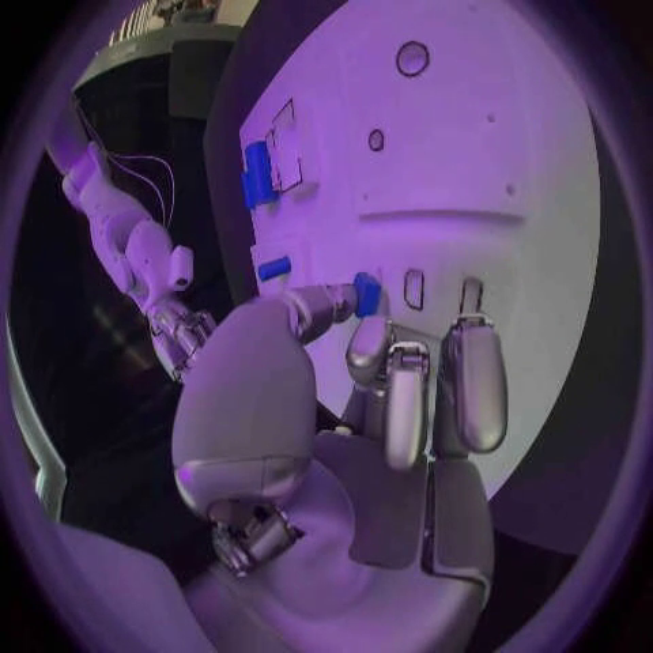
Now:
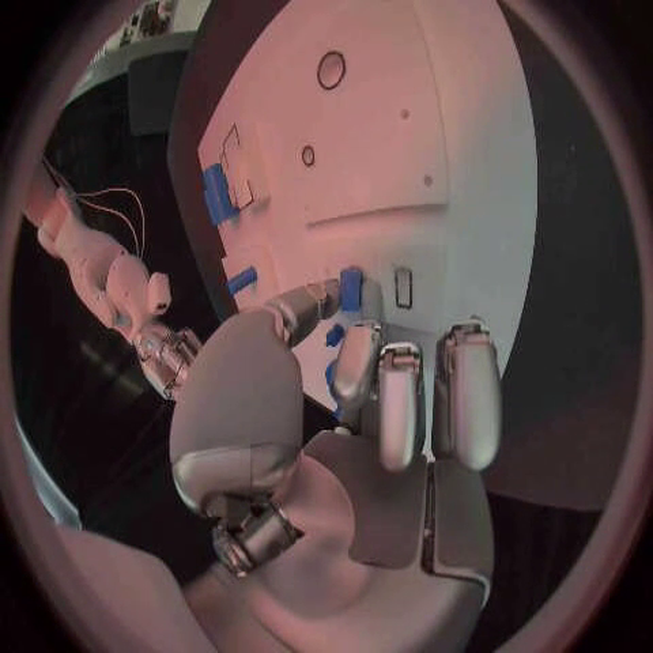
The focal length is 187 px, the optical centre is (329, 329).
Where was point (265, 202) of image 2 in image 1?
[313, 187]
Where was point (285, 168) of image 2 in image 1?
[343, 150]
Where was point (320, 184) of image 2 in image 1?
[385, 172]
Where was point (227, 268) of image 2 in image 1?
[256, 255]
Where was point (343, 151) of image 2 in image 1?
[417, 141]
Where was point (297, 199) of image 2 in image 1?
[354, 185]
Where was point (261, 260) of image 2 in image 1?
[298, 250]
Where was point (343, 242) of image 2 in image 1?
[404, 241]
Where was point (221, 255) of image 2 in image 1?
[250, 241]
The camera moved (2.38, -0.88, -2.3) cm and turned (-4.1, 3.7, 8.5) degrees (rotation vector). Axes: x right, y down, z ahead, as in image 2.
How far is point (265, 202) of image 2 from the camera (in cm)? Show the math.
Match in image 1: (313, 187)
Lens distortion: too large to triangulate
Depth by eye ≈ 16.5 cm
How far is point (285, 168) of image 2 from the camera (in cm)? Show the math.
Match in image 1: (343, 150)
Lens distortion: too large to triangulate
Depth by eye ≈ 13.3 cm
